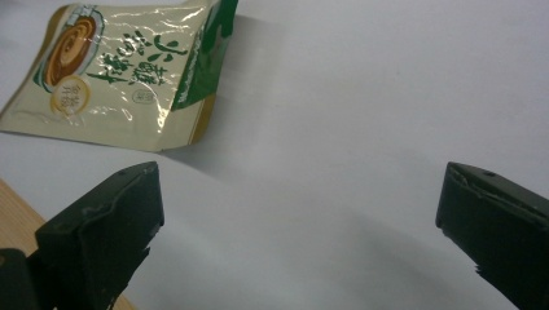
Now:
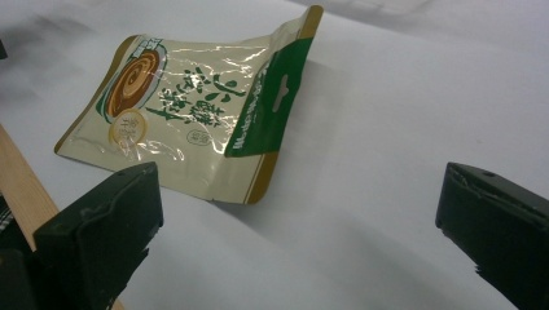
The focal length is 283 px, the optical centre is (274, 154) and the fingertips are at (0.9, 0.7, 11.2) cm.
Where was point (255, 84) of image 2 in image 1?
[195, 41]
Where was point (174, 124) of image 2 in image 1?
[117, 87]
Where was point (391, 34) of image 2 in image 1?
out of view
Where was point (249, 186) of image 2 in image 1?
[192, 129]
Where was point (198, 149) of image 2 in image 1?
[145, 107]
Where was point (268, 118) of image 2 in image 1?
[206, 68]
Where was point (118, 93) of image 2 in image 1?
[55, 62]
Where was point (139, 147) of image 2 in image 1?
[83, 113]
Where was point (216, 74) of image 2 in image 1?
[157, 35]
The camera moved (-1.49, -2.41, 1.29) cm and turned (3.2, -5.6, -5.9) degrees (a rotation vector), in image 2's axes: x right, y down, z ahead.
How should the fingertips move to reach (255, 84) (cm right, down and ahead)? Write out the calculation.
Same point in image 1: (195, 41)
Lens distortion: small
Without the rotation = (195, 41) rotated by (-3.2, 5.6, 5.9) degrees = (236, 55)
Shift in y = 55 - 84 = -29 px
Pixels from centre = 55 - 154 = -99 px
Depth = (focal length * move down - pixels from centre * move ahead) / shift = (283 * (-2.41) - (-99) * 1.29) / (-29) = (-682.03 - (-127.71)) / (-29) = -554.32 / (-29) = 19.1 cm
Right of the camera = (x - centre x) * depth / focal length = (255 - 274) * 19.1 / 283 = -1.3 cm
Down from the camera = (y - centre y) * depth / focal length = (84 - 154) * 19.1 / 283 = -4.7 cm
Offset = (right, down, depth) - fingertips = (-1.3, -4.7, 19.1) - (0.9, 0.7, 11.2) = (-2.2, -5.4, 7.9) cm
Is that point where the fingertips would close? no
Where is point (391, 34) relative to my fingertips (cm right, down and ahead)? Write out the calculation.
Same point in image 1: out of view, so can't triangulate
Depth by eye: about 20.1 cm
Right of the camera: about 8.4 cm
Down from the camera: about -8.7 cm
Offset = (right, down, depth) - fingertips = (8.4, -8.7, 20.1) - (0.9, 0.7, 11.2) = (7.5, -9.4, 8.9) cm
Is that point where the fingertips would close? no
